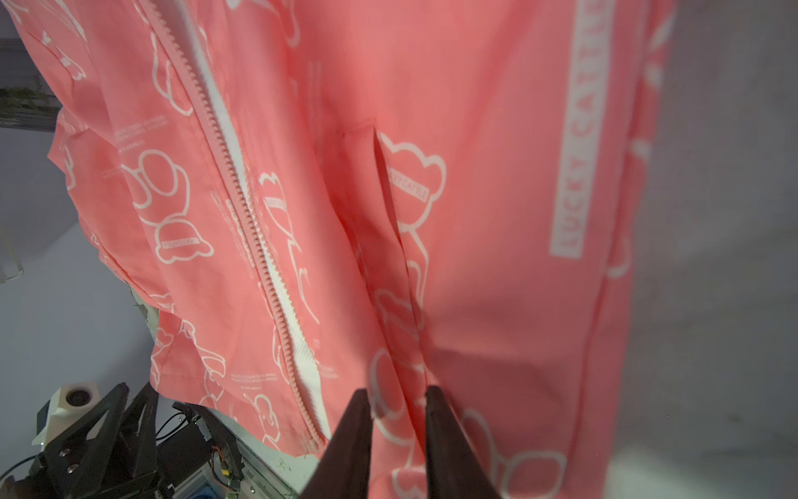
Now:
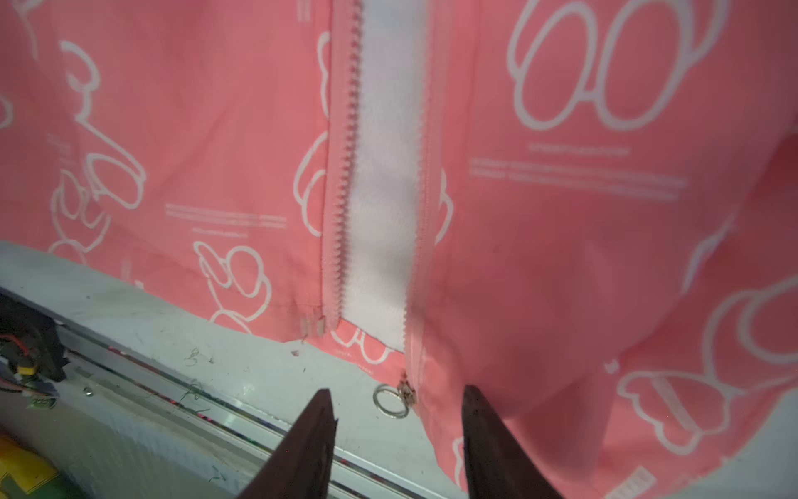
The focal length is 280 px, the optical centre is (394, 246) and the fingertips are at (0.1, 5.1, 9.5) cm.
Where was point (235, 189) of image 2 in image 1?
[252, 362]
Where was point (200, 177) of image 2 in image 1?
[240, 357]
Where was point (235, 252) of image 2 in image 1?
[257, 398]
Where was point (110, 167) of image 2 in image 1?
[210, 360]
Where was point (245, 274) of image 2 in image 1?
[265, 411]
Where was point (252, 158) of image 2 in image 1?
[254, 345]
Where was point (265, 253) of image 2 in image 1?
[270, 397]
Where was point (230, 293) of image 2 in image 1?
[267, 422]
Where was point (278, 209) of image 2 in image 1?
[271, 369]
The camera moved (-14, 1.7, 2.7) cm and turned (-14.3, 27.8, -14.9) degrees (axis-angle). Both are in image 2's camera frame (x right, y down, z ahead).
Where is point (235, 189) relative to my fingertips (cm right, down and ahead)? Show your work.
In image 1: (252, 362)
Lens distortion: small
Corrected for the turn = (252, 362) rotated by (14.3, -27.8, 14.9) degrees = (-11, 245)
Parallax in x = -11 - 235 = -246 px
Pixels from centre = -11 - 394 = -405 px
Depth = (focal length * move right - pixels from centre * move ahead) / parallax = (280 * (-14) - (-405) * 2.7) / (-246) = (-3920 - (-1093.5)) / (-246) = -2826.5 / (-246) = 11.5 cm
Right of the camera = (x - centre x) * depth / focal length = (235 - 394) * 11.5 / 280 = -6.5 cm
Down from the camera = (y - centre y) * depth / focal length = (189 - 246) * 11.5 / 280 = -2.3 cm
Offset = (right, down, depth) - fingertips = (-6.5, -2.3, 11.5) - (0.1, 5.1, 9.5) = (-6.6, -7.4, 2.0) cm
Would closing now pinch that exact spot? no
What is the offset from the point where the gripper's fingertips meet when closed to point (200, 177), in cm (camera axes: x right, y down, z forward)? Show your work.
In image 1: (240, 357)
Lens distortion: small
Corrected for the turn = (240, 357) rotated by (14.3, -27.8, 14.9) degrees = (-39, 235)
Parallax in x = -39 - 200 = -239 px
Pixels from centre = -39 - 394 = -433 px
Depth = (focal length * move right - pixels from centre * move ahead) / parallax = (280 * (-14) - (-433) * 2.7) / (-239) = (-3920 - (-1169.1)) / (-239) = -2750.9 / (-239) = 11.5 cm
Right of the camera ~ -8.0 cm
Down from the camera ~ -2.6 cm
Offset = (right, down, depth) - fingertips = (-8.0, -2.6, 11.5) - (0.1, 5.1, 9.5) = (-8.1, -7.7, 2.0) cm
Would closing now pinch that exact spot? no
